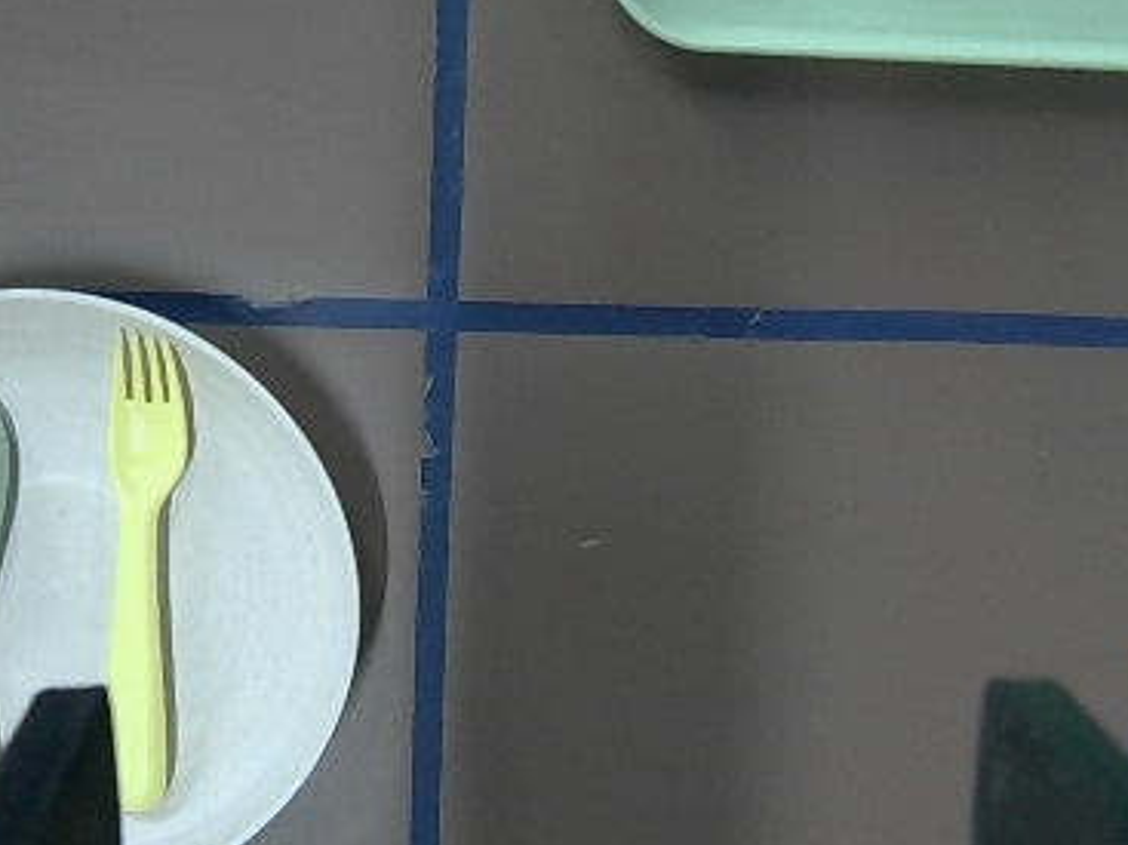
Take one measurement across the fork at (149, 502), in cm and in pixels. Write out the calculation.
Actual size ≈ 15.5 cm
Edge pixels: (149, 336), (149, 809)
Size in pixels = 809 − 336 = 473 px
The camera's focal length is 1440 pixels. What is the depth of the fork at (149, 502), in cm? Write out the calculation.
Distance = focal length × actual size ÷ size in pixels = 1440 × 15.5 ÷ 473 = 47.2 cm
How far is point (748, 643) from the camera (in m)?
0.48
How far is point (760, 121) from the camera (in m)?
0.45
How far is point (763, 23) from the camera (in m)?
0.44
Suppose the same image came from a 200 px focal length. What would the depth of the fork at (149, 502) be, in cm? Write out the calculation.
Distance = focal length × actual size ÷ size in pixels = 200 × 15.5 ÷ 473 = 6.6 cm
